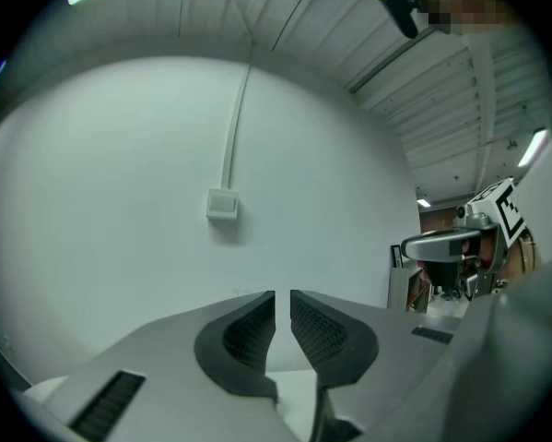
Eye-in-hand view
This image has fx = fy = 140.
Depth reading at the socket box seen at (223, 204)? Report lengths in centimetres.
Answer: 37.6
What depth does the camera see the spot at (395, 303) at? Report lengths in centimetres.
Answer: 63.9
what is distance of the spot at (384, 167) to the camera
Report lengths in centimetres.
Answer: 88.6
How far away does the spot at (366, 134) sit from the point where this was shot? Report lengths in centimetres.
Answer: 85.3
